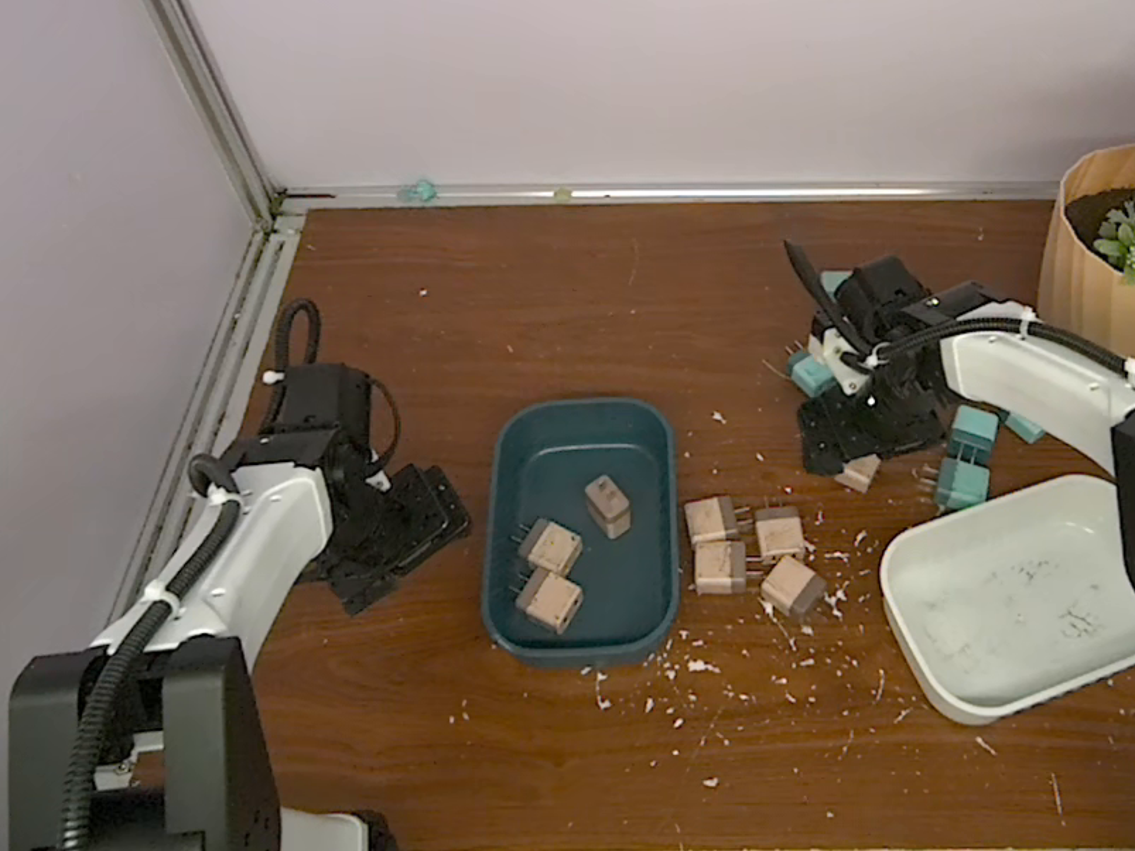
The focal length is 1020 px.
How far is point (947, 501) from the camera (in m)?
0.959
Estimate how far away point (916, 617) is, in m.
0.902
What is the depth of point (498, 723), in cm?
85.3
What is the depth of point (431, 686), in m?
0.876
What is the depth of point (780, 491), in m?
0.981
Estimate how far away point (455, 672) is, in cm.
87.8
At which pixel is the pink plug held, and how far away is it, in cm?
(550, 543), 91.6 cm
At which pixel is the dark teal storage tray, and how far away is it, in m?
(547, 454), 0.995 m
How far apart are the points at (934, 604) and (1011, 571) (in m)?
0.081
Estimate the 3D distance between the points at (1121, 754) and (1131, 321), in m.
0.368
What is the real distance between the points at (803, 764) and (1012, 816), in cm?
16.6
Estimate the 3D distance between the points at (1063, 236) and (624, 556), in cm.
50.6
